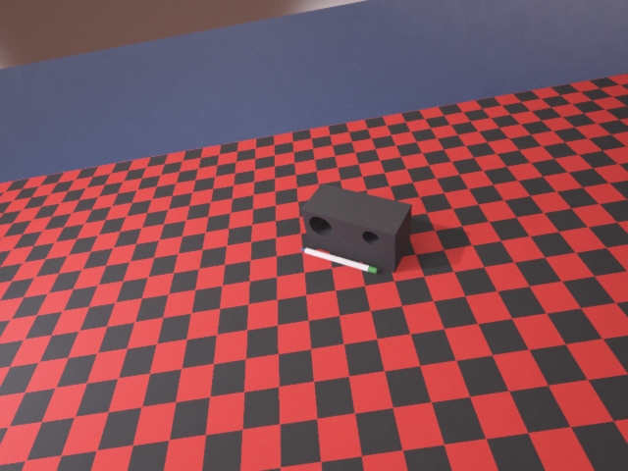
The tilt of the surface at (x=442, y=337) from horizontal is 0 deg.
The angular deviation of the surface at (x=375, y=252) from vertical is 0 deg.
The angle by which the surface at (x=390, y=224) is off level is 0 deg.
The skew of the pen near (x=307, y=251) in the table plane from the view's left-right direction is 27 deg.
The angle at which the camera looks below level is 45 deg.
